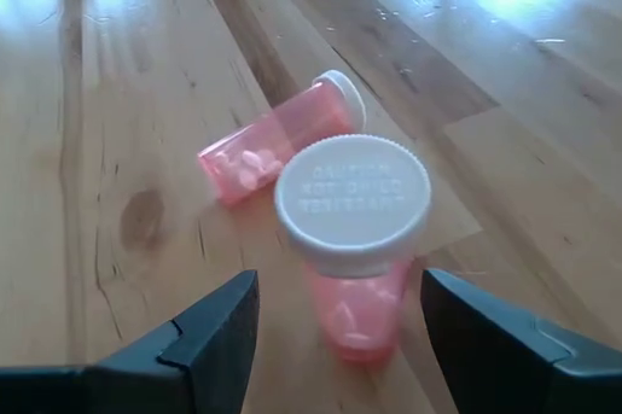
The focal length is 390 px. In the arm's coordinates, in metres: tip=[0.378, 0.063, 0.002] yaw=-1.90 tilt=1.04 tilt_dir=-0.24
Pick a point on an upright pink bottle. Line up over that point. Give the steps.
Upright pink bottle: at (350, 245)
Spot straight below the gripper: (348, 284)
Error right in the picture ≈ 0.002 m
Error up in the picture ≈ -0.019 m (measured in the arm's xy plane; from this camera angle, the point appears above the landing spot)
Picture right, in the arm's axes = (cos(yaw), sin(yaw)) = (cos(-1.90), sin(-1.90)) = (-0.323, -0.946)
Picture up, in the arm's axes = (-sin(yaw), cos(yaw)) = (0.946, -0.323)
Move = error right × picture right + error up × picture up = 0.002 × (-0.323, -0.946) + (-0.019) × (0.946, -0.323) = (-0.019, 0.004) m
New position = tip + move = (0.378, 0.063) + (-0.019, 0.004) = (0.359, 0.067) m
Length of the move = √((-0.019)² + 0.004²) = 0.019 m
Lined up to begin with (within 0.02 m)? 0.019 < 0.02, so yes
